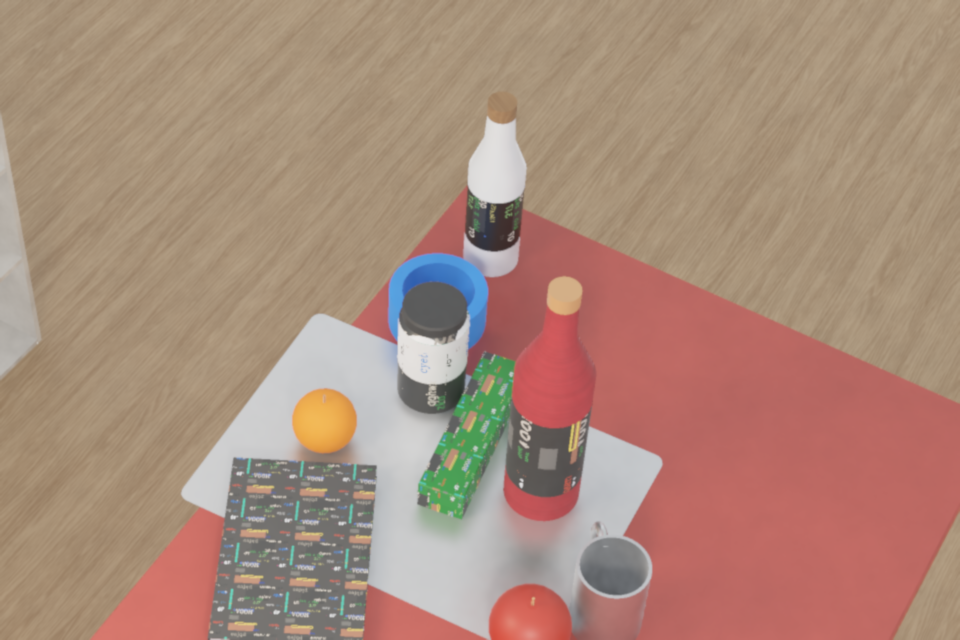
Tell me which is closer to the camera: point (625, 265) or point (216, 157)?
point (625, 265)

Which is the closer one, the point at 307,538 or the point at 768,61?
the point at 307,538

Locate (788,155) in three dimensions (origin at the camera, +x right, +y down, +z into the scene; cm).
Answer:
(54.9, -29.3, 363.1)

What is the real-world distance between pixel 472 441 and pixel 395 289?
0.669ft

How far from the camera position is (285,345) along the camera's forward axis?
10.796ft

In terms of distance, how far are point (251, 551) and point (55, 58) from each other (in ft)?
6.481

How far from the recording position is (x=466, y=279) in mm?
2152

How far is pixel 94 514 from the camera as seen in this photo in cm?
305.9

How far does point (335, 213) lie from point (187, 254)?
0.866 ft

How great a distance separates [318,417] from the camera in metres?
2.001

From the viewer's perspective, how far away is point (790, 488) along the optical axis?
6.702ft

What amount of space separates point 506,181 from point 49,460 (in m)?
1.279

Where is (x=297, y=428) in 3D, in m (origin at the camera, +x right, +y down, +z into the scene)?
(-0.180, 0.107, 2.013)

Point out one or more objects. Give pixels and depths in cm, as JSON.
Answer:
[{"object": "box", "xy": [469, 438], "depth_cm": 201.9}, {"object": "bottle", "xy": [550, 412], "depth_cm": 187.0}]

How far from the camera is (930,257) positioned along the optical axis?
3485 millimetres

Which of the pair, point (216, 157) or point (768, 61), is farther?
point (768, 61)

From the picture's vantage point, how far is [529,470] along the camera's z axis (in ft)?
6.381

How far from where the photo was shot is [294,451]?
2.042 metres
